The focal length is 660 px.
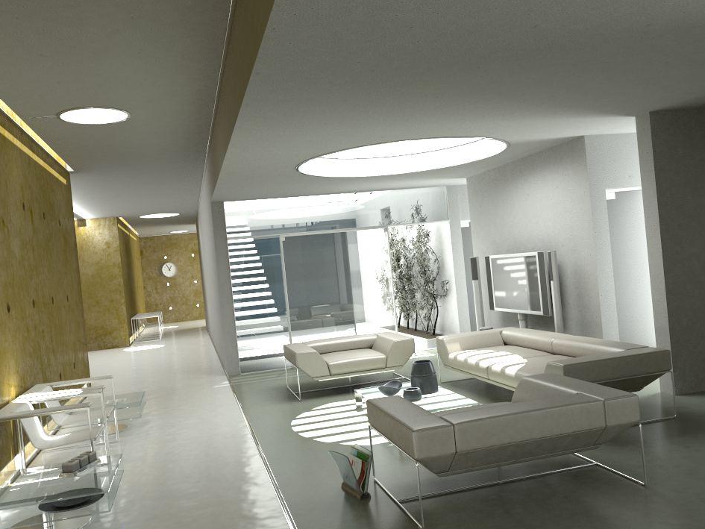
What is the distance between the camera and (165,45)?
16.2 ft

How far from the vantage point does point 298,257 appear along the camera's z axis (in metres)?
10.5

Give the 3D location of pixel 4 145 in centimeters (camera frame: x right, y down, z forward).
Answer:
(-329, -113, 623)

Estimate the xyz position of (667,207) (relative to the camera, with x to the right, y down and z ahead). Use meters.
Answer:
(2.99, -0.54, 6.32)

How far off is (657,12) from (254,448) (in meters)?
4.50

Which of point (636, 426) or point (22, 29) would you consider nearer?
point (22, 29)

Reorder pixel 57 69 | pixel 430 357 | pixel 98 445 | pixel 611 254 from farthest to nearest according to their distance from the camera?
pixel 430 357, pixel 611 254, pixel 98 445, pixel 57 69

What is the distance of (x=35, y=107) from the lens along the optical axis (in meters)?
6.22

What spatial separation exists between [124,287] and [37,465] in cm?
1153

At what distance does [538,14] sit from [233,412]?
550 centimetres

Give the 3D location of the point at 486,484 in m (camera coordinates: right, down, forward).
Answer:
(0.89, 1.45, 4.36)

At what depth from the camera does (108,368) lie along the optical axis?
12512 millimetres

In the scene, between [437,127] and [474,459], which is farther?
[437,127]

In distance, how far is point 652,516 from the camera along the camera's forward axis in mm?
3634

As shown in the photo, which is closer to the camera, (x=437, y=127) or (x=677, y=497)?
(x=677, y=497)

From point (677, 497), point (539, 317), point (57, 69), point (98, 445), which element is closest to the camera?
point (677, 497)

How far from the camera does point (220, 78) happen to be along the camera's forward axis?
19.3 ft

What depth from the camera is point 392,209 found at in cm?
1093

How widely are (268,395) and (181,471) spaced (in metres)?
3.00

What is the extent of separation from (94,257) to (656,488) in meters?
15.0

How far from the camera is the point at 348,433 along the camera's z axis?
6.02 meters

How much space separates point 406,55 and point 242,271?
6920mm

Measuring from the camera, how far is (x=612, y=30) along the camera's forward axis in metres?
3.73
